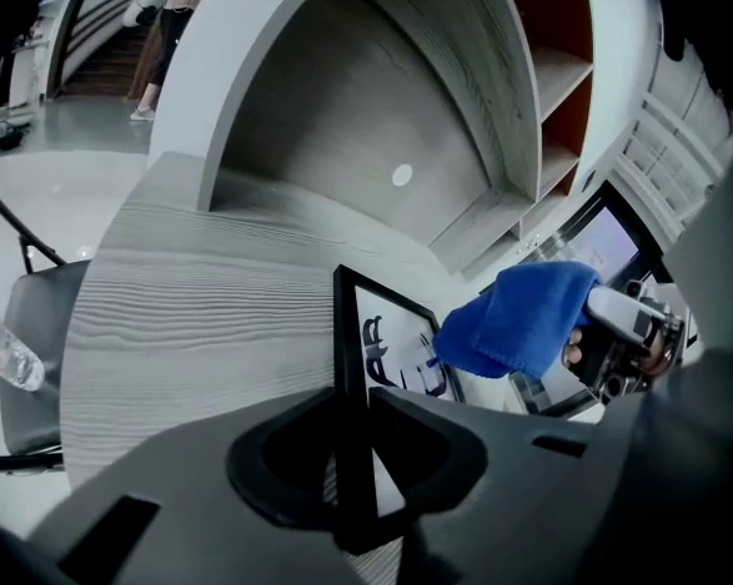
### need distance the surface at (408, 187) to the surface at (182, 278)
43.7 centimetres

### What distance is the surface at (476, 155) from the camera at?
36.9 centimetres

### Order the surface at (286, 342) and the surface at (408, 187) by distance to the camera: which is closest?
The surface at (286, 342)

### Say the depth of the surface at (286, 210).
20.8 centimetres

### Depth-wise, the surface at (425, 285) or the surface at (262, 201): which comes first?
The surface at (262, 201)

